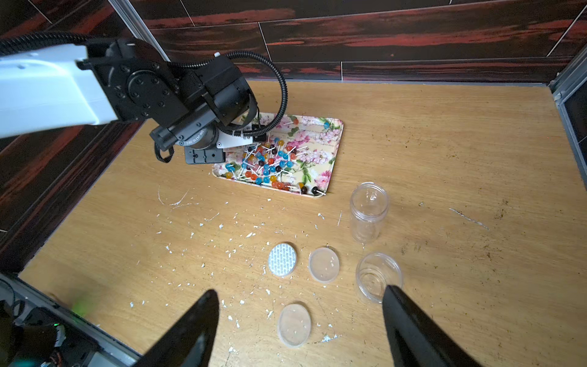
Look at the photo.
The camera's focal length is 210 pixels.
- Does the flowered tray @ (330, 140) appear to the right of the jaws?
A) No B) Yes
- B)
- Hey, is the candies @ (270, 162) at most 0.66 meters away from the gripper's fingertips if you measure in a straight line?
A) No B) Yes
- B)
